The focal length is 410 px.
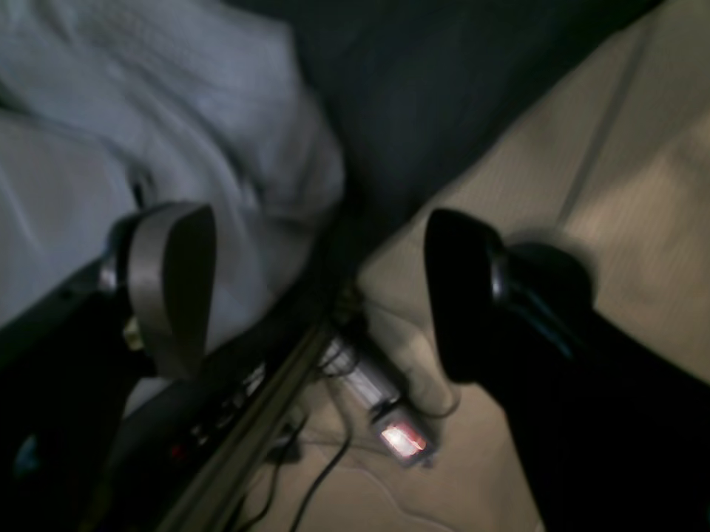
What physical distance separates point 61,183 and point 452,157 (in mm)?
177

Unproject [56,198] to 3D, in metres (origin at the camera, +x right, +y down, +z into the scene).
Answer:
(-0.144, -0.033, 0.182)

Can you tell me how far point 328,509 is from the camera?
0.20 metres

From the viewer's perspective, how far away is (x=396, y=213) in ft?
0.52

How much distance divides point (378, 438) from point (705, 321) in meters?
0.13

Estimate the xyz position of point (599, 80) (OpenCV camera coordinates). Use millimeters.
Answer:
(78, -60, 138)

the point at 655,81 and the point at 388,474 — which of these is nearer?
the point at 655,81

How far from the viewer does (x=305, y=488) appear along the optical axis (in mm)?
198

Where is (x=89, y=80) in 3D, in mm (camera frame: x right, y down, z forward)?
(-116, -81, 166)

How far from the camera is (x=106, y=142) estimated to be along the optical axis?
0.560ft

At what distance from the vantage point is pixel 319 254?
169 millimetres

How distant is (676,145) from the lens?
0.14 m

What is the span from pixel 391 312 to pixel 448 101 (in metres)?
0.08

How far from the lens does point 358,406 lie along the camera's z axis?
181mm

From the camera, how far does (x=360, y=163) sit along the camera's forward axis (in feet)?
0.51

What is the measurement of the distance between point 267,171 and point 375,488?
0.496 feet

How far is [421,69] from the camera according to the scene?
0.14 metres

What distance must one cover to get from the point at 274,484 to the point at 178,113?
0.593 ft

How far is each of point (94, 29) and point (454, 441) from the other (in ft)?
0.76
